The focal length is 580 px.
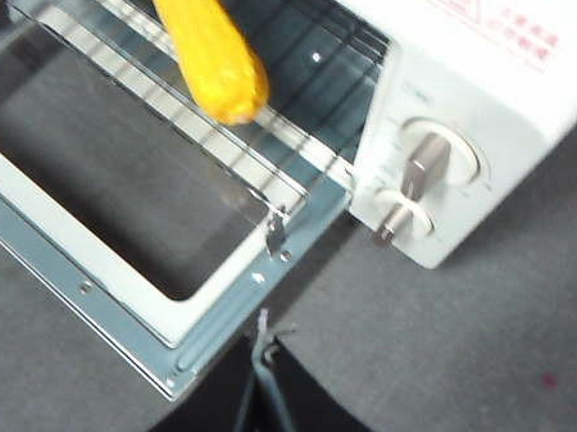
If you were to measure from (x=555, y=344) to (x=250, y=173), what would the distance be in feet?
0.727

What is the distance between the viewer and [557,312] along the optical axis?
38.1cm

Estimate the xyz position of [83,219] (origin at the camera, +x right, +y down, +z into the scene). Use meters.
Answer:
(-0.143, 0.003, 0.399)

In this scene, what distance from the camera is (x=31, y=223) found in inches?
13.92

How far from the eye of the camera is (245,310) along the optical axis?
0.346m

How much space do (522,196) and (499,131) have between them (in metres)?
0.214

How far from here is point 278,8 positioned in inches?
16.26

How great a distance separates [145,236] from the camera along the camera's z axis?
1.302 feet

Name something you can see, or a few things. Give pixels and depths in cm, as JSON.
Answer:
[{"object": "oven", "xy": [532, 8], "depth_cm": 21.3}, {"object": "corn", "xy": [203, 28], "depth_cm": 31.1}]

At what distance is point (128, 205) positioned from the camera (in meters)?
0.404

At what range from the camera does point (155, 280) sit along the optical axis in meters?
0.387

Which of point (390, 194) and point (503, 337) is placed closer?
point (390, 194)

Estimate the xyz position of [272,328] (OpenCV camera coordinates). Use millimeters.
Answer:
(-11, 74, 377)

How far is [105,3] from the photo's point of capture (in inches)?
15.99

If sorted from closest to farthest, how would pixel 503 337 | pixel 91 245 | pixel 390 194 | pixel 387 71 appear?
pixel 387 71
pixel 390 194
pixel 91 245
pixel 503 337

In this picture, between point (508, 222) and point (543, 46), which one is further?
point (508, 222)

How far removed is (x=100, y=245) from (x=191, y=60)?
127 mm

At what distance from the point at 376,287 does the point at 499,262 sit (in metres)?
0.083
